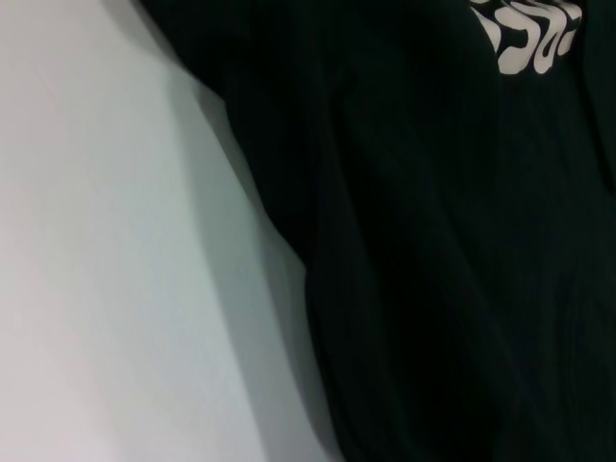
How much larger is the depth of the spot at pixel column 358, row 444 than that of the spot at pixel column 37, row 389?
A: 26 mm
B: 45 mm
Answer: B
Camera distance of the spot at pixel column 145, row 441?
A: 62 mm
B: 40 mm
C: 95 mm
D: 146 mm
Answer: D
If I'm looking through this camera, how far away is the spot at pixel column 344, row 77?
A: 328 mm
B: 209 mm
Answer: B
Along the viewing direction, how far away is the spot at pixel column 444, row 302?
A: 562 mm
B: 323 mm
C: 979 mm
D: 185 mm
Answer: D
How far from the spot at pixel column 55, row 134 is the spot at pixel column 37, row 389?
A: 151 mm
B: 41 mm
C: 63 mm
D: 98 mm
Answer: C
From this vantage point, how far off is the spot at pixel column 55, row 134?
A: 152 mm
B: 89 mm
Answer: A
